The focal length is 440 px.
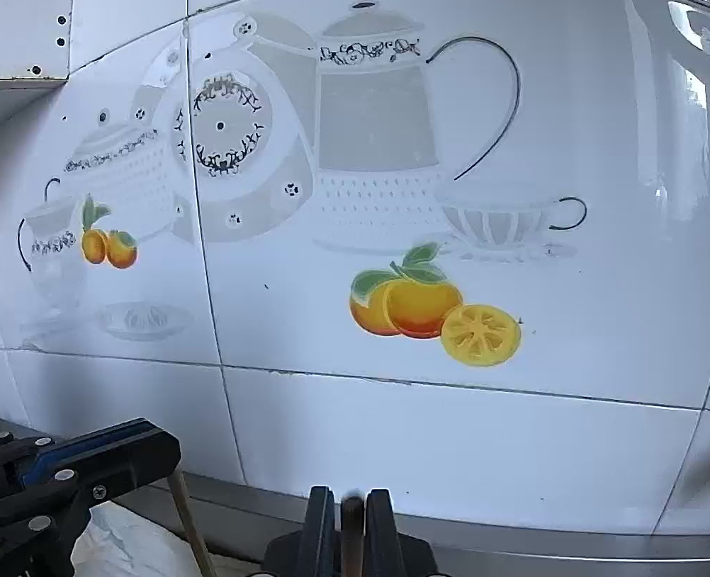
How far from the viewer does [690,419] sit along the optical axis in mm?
209

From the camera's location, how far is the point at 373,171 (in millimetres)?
236

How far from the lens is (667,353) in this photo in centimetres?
20.8

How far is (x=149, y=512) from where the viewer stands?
0.334 metres

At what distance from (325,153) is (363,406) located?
159 mm

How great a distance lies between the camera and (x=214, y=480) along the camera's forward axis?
33.0 cm

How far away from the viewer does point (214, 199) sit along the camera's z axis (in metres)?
0.267

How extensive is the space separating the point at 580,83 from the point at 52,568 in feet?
0.955

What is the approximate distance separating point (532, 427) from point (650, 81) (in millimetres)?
221

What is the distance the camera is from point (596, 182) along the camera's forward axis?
202mm

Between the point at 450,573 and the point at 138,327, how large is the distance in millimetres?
304

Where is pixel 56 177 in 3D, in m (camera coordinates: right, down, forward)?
(-0.249, -0.110, 0.301)

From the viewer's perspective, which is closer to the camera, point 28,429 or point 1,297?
point 1,297

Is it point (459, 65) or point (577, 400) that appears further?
point (577, 400)

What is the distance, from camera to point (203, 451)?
329 mm

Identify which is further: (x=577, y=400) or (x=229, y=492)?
(x=229, y=492)

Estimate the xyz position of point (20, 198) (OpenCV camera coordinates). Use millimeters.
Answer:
(-312, -106, 321)
